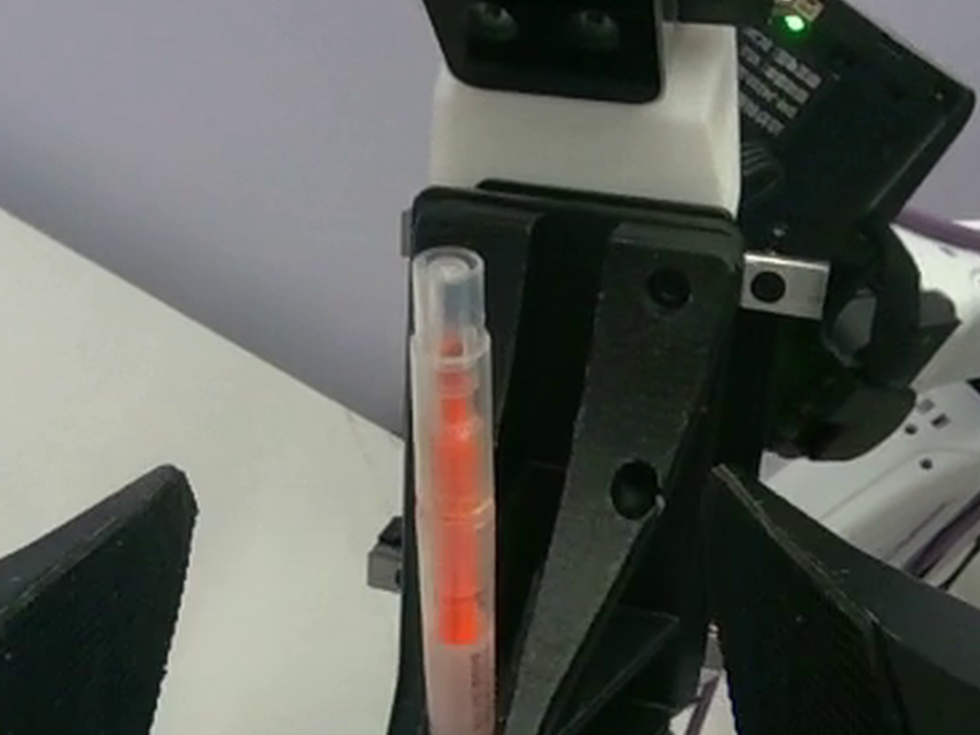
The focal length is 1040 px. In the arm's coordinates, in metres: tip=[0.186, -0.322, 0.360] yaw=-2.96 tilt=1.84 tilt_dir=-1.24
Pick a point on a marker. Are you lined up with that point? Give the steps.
Marker: at (456, 517)
Where the gripper would land if lowered vertically: (435, 536)
Offset right in the image ≈ 0.001 m
Offset up in the image ≈ -0.001 m
Image right, in the arm's axes = (cos(yaw), sin(yaw)) = (cos(-2.96), sin(-2.96)) = (-0.984, -0.181)
Image up, in the arm's axes = (-sin(yaw), cos(yaw)) = (0.181, -0.984)
Move = offset right × image right + offset up × image up = 0.001 × (-0.984, -0.181) + (-0.001) × (0.181, -0.984) = (-0.001, 0.001) m
Goal = tip + move = (0.186, -0.322) + (-0.001, 0.001) = (0.185, -0.321) m
Length of the move = √((-0.001)² + 0.001²) = 0.001 m
Lined up (within 0.02 m)? 0.001 < 0.02, so yes
